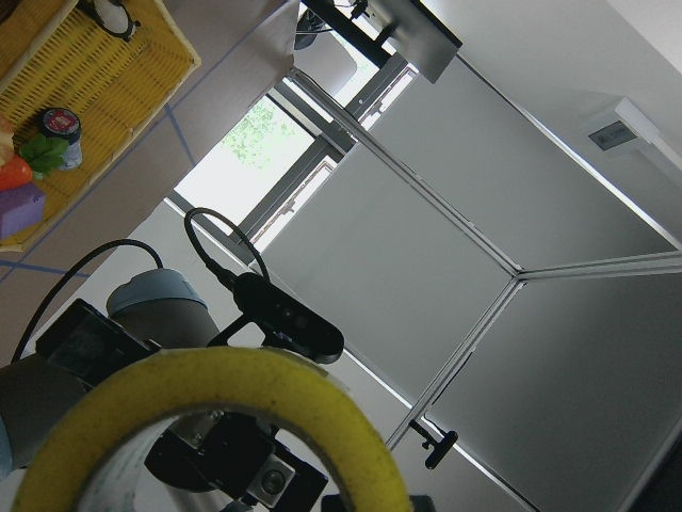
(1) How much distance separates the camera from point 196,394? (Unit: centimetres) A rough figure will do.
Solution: 10 cm from the camera.
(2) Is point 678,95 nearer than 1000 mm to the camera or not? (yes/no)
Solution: no
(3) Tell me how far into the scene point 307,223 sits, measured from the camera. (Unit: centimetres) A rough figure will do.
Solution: Its depth is about 278 cm.
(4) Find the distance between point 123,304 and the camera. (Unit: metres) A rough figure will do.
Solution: 0.42 m, roughly.
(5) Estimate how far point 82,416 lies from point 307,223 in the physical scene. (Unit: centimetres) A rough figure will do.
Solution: About 269 cm apart.
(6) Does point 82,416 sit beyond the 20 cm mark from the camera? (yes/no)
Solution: no
